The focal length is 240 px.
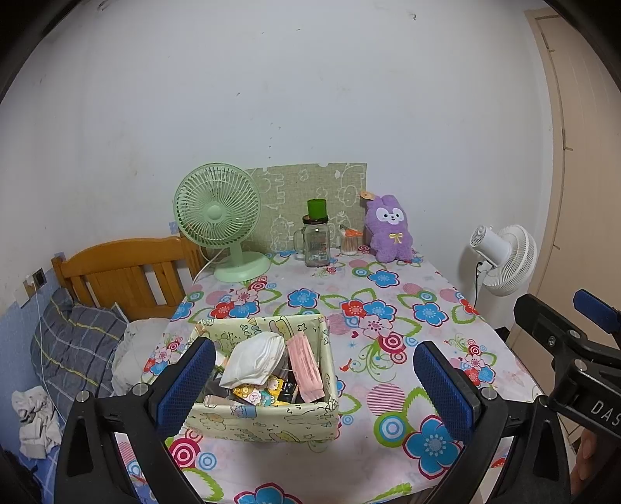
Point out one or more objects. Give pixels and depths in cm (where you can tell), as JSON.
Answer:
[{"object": "pink packet", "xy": [307, 364], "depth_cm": 28.6}, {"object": "green board", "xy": [309, 194]}, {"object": "flowered table", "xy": [388, 348], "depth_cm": 38.9}, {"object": "pale green fabric box", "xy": [268, 391], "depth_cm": 26.7}, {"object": "cotton-swab cup", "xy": [349, 240], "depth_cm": 71.5}, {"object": "white cloth", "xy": [256, 360], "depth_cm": 26.6}]

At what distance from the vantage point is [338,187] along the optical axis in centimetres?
72.1

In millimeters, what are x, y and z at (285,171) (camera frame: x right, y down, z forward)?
(-85, -305, 686)

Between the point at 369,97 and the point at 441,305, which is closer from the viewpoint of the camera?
the point at 441,305

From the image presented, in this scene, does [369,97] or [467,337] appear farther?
[369,97]

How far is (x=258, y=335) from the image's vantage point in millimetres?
292

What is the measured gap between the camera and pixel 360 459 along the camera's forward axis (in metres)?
0.22

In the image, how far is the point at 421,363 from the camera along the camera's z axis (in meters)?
0.10

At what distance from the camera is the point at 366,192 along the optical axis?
2.373 feet

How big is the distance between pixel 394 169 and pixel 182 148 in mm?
692

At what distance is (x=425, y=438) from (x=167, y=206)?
2.961 feet

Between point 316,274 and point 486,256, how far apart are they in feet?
2.04

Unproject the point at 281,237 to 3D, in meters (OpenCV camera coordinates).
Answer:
(-0.103, -0.112, 0.783)

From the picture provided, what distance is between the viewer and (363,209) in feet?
2.49

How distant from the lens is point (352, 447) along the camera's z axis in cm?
23.7

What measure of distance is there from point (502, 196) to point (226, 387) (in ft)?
3.76

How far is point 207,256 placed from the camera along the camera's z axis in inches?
30.99

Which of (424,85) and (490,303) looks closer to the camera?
(424,85)
